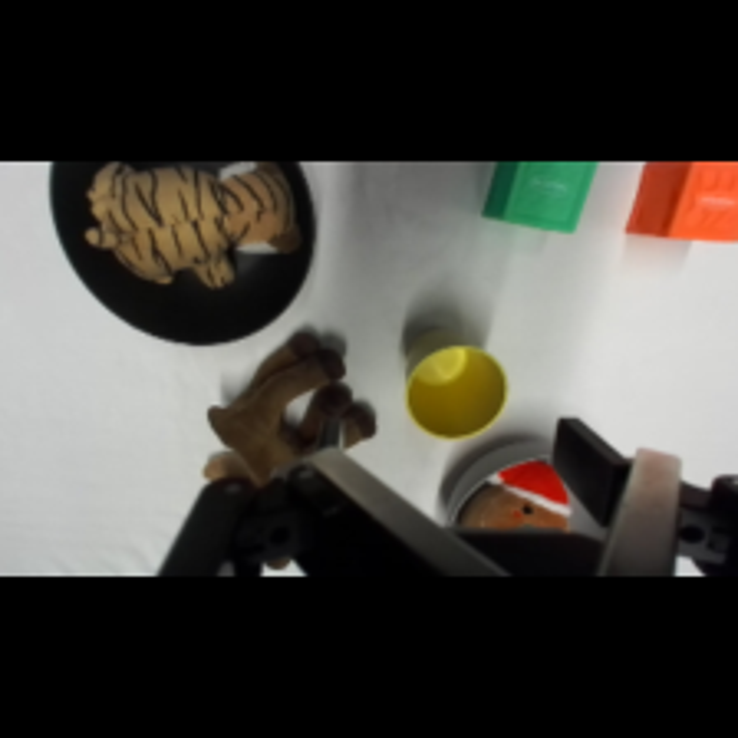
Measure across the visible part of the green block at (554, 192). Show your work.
Physical span ≈ 6.6 cm
Endpoints: (496, 180), (586, 199)
Span in pixels = √((586 - 496)² + (199 - 180)²) = 92 px
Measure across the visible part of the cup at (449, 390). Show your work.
Physical span ≈ 8.6 cm
Endpoints: (425, 431), (476, 346)
Span in pixels = √((476 - 425)² + (431 - 346)²) = 99 px
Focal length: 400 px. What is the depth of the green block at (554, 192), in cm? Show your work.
Distance from the camera = focal length × physical span / span in pixels = 400 × 6.6 / 92 = 28.7 cm
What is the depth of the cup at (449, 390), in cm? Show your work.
Distance from the camera = focal length × physical span / span in pixels = 400 × 8.6 / 99 = 34.7 cm
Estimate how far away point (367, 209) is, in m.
0.334
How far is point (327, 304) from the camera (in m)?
0.360
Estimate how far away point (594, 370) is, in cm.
39.1
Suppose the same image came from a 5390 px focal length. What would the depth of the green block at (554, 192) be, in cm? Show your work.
Distance from the camera = focal length × physical span / span in pixels = 5390 × 6.6 / 92 = 386.7 cm
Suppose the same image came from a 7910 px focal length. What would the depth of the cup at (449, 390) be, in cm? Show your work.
Distance from the camera = focal length × physical span / span in pixels = 7910 × 8.6 / 99 = 687.1 cm
